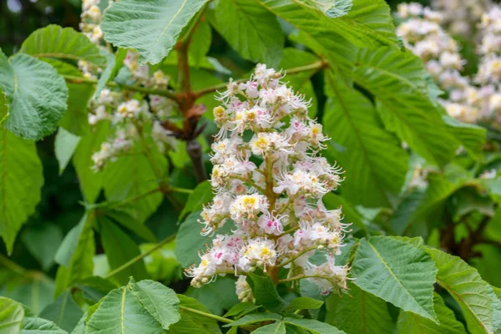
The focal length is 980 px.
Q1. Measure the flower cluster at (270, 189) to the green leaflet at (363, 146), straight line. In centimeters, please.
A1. 27.9

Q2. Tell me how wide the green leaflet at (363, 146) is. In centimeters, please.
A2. 6.7

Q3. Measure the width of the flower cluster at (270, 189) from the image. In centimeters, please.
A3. 10.7

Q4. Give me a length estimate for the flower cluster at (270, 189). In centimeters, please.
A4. 16.6

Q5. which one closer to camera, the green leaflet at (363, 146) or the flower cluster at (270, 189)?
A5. flower cluster

